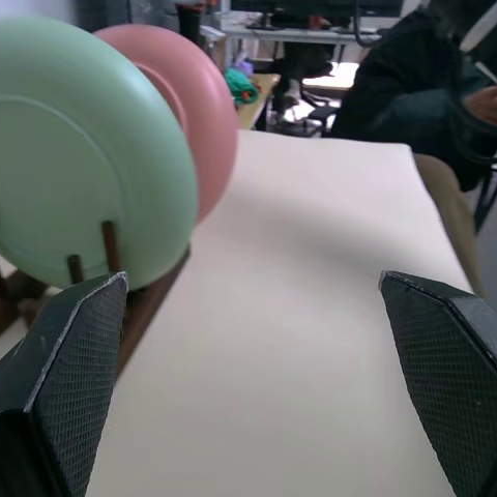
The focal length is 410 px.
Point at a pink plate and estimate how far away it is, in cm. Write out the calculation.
Pixel: (178, 67)
Edge pixels: (141, 24), (228, 181)
Size in the image = √((228 − 141)² + (181 − 24)²) = 179 px
Physical size ≈ 12.9 cm
Depth = focal length × physical size / size in the image = 410 × 12.9 / 179 = 29.5 cm
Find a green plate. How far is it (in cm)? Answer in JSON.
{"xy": [54, 134], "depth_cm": 21.6}
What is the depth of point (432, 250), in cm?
42.0
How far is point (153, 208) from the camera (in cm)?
22.7
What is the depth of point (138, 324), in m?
0.288
